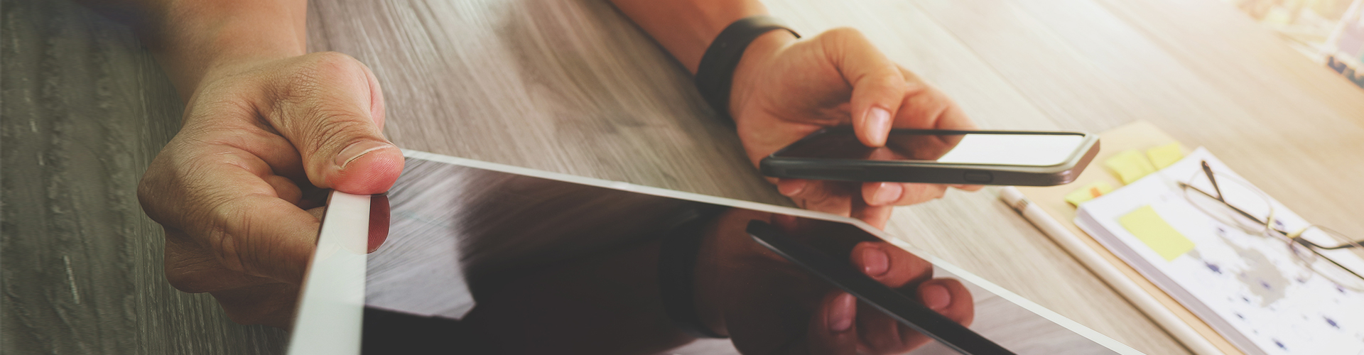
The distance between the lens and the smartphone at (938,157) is 27.9 cm.
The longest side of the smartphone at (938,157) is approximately 13.0 cm.
